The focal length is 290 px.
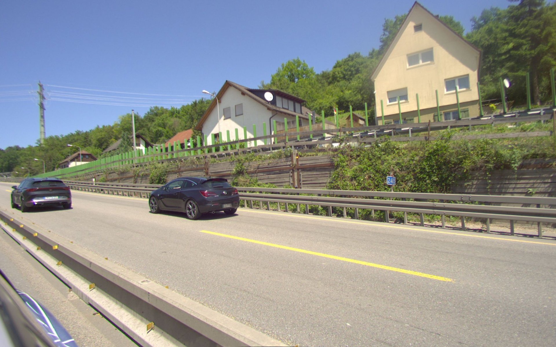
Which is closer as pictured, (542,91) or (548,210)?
(548,210)

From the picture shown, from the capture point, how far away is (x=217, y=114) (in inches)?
1418

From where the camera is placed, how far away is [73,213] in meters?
12.4

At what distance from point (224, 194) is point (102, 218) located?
17.0 ft

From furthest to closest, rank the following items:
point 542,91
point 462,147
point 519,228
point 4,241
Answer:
point 542,91
point 462,147
point 519,228
point 4,241

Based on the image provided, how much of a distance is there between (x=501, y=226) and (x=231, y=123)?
29810 mm

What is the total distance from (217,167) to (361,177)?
28.1 feet

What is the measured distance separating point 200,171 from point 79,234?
9.55 m

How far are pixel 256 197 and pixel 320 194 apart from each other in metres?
2.60

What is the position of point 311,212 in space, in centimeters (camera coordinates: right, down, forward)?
(144, 150, 1097)

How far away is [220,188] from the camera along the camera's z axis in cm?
907

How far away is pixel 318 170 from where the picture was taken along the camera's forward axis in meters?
11.9

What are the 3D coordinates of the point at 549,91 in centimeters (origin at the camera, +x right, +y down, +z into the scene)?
(2750, -785, 2879)

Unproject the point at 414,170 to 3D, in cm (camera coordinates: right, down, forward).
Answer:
(472, -7, 965)

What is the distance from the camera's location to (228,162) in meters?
15.6

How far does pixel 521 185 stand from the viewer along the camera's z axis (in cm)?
793

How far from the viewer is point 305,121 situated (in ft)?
119

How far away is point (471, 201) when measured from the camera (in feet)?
25.0

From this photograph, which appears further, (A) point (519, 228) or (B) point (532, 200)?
(A) point (519, 228)

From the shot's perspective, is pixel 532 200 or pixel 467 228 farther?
pixel 467 228

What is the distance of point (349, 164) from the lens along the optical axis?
10917 millimetres

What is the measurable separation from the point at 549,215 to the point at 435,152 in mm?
3417

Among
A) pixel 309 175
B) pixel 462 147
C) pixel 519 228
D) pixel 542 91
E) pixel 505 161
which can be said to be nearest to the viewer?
pixel 519 228
